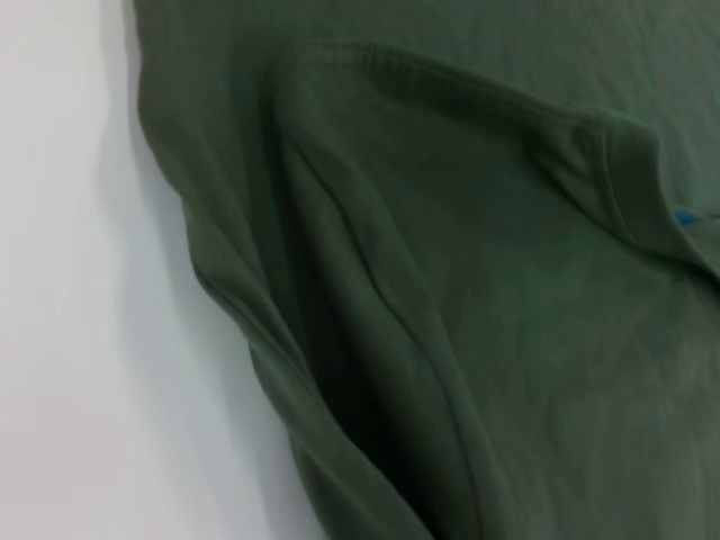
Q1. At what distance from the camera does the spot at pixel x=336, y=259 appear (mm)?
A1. ~237 millimetres

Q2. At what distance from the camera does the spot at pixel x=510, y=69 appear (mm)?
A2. ~349 millimetres

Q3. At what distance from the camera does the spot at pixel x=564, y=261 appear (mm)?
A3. ~311 millimetres

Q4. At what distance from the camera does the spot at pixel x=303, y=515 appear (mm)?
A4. ~211 millimetres

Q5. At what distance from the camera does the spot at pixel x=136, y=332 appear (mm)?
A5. ~207 millimetres

